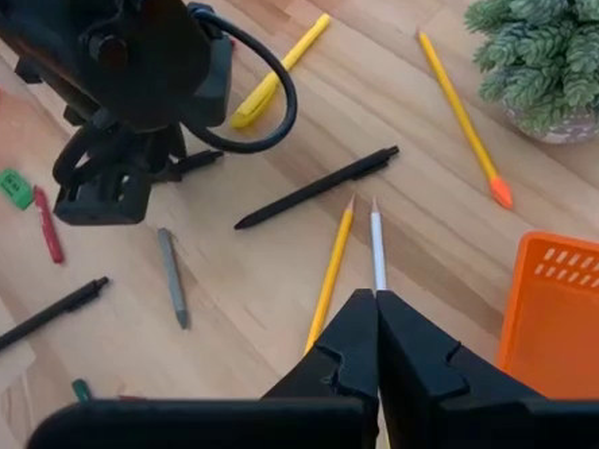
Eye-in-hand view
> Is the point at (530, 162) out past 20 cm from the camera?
yep
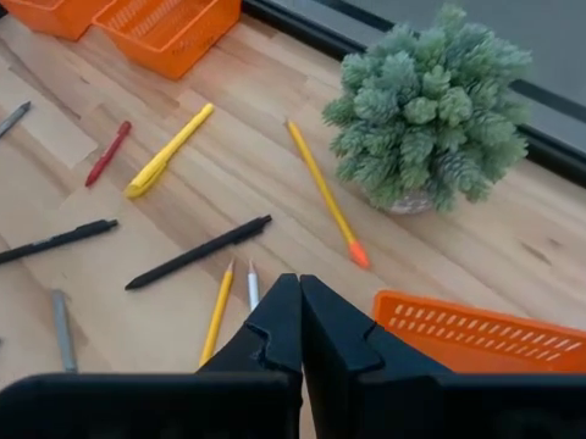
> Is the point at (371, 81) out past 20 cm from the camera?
yep
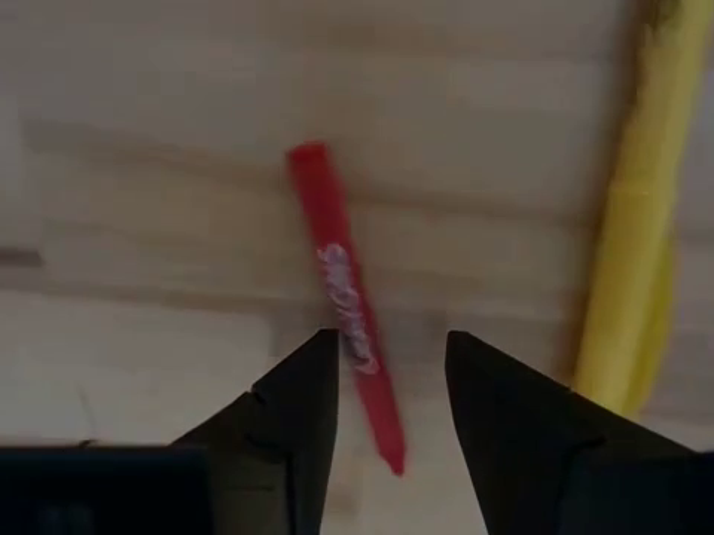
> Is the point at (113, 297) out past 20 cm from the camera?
nope
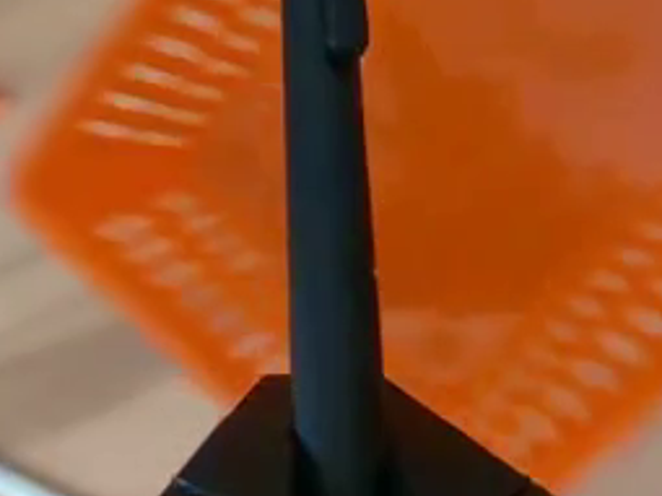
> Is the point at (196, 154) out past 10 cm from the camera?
yep
